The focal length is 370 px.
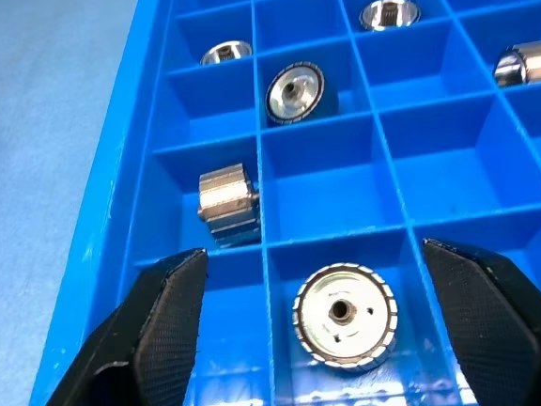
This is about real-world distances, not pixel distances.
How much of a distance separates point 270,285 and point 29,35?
14.22 inches

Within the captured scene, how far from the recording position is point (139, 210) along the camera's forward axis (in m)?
0.153

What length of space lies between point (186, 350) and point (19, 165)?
238 mm

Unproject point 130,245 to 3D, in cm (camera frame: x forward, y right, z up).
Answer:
(14.1, -5.3, -1.6)

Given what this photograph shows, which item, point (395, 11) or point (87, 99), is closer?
point (395, 11)

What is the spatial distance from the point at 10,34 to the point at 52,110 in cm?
14.1

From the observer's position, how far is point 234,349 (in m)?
0.153

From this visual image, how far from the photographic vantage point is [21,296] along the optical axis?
202mm

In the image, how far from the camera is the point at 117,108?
0.540 feet

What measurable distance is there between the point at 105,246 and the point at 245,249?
4.9cm

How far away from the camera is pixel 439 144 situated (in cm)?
18.0

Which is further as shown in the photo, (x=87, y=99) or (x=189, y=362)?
(x=87, y=99)

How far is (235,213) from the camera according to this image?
15.9 centimetres

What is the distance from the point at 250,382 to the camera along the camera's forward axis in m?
0.146

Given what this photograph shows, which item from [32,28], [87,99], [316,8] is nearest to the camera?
[316,8]

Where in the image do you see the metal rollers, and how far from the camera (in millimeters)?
[345,314], 142 millimeters

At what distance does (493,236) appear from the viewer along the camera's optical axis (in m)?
0.141

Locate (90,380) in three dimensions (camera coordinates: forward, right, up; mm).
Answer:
(59, -29, -28)
